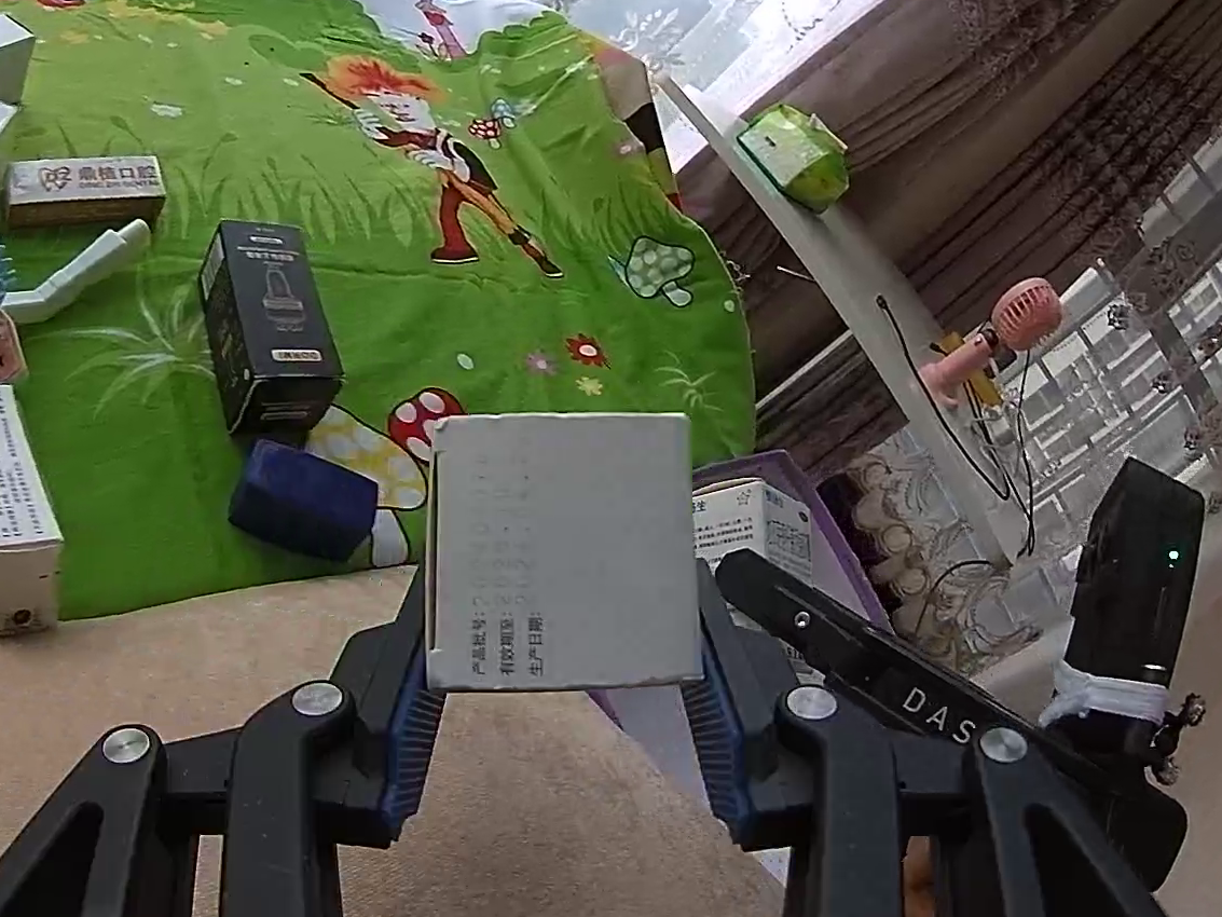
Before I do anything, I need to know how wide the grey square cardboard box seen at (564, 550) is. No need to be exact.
Around 0.04m, I'd say.
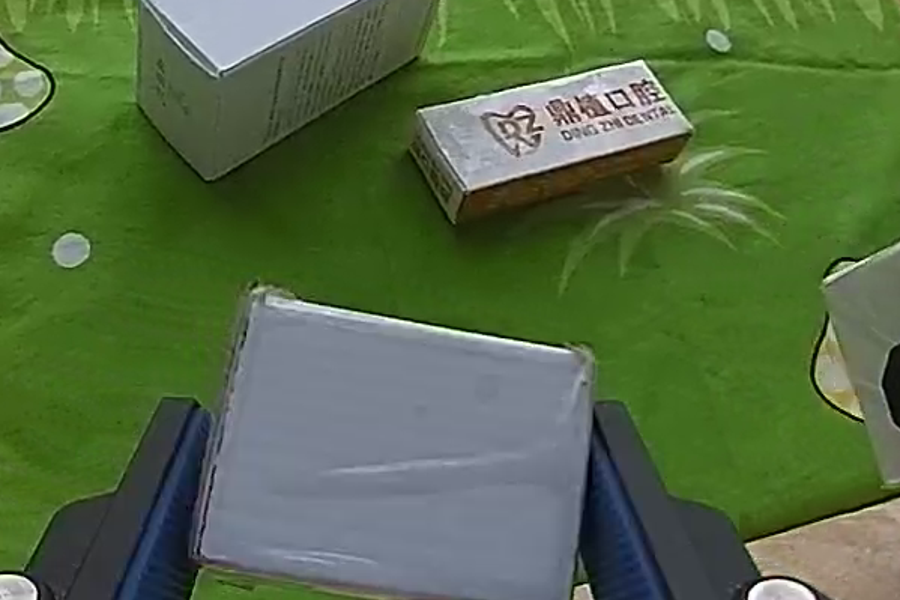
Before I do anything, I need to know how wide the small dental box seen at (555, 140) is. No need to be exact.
Around 0.03m, I'd say.
